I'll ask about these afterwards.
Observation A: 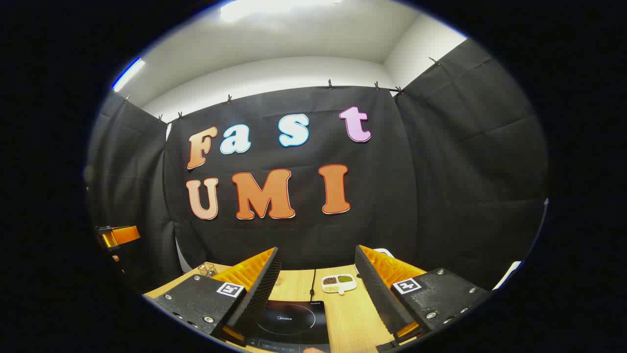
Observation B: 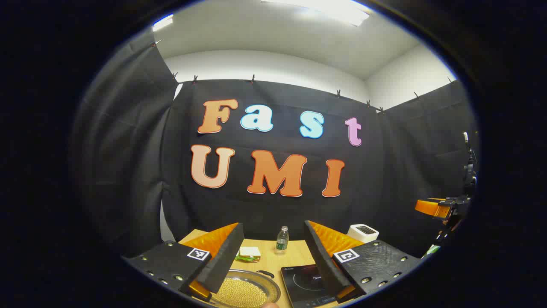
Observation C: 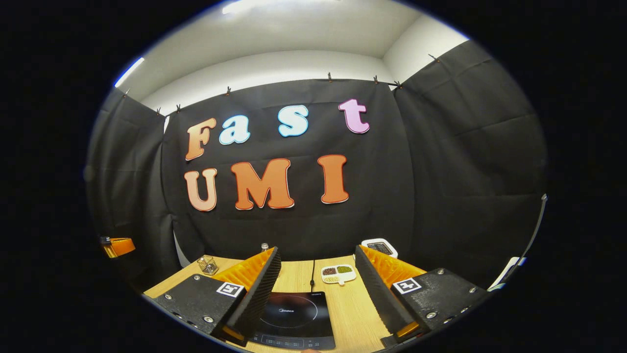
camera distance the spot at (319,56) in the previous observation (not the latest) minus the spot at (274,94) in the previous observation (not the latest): 390mm.
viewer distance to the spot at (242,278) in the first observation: 80mm.
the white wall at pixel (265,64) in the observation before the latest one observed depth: 1241mm.
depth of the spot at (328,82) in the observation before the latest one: 1280mm.
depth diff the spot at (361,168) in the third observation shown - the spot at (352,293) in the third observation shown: 434mm.
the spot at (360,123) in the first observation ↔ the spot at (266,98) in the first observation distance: 680mm.
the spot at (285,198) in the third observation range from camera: 853mm.
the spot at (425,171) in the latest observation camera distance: 772mm.
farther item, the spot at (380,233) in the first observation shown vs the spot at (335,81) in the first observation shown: The spot at (335,81) in the first observation shown.
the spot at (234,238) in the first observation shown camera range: 826mm.
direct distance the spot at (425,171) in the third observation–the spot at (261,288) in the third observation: 1002mm.
